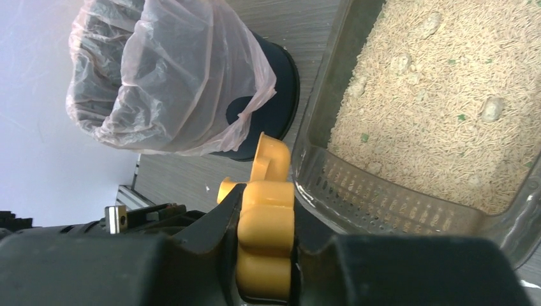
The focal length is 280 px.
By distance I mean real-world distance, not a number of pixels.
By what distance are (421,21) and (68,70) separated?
787 mm

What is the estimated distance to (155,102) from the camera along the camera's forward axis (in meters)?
0.289

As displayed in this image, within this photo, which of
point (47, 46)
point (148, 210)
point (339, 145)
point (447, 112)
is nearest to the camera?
point (148, 210)

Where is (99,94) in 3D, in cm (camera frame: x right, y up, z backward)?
(-25.2, 9.3, -41.3)

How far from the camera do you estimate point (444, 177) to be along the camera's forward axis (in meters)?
0.306

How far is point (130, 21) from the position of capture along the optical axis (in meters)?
0.398

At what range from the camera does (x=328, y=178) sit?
33.6 cm

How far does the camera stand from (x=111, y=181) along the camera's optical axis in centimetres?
83.6

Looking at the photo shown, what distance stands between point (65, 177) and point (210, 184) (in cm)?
45.4

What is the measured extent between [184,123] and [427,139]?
0.283 m

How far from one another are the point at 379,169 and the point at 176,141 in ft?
0.845

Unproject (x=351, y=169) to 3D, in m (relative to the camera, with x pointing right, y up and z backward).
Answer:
(0.099, -0.015, -0.323)

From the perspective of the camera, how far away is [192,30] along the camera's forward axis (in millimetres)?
288

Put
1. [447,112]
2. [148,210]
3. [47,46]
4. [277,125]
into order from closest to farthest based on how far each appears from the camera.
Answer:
[148,210]
[447,112]
[277,125]
[47,46]

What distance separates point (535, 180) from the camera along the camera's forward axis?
0.211 meters

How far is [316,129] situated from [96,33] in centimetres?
35.0

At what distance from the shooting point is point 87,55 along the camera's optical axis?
0.401 meters

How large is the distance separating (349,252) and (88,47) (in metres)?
0.489

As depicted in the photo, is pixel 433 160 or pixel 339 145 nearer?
pixel 433 160

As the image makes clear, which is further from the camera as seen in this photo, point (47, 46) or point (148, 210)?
point (47, 46)

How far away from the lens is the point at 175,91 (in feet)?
0.967

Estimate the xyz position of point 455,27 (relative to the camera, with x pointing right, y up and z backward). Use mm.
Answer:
(215, 147, -310)

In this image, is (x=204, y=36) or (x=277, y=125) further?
(x=277, y=125)
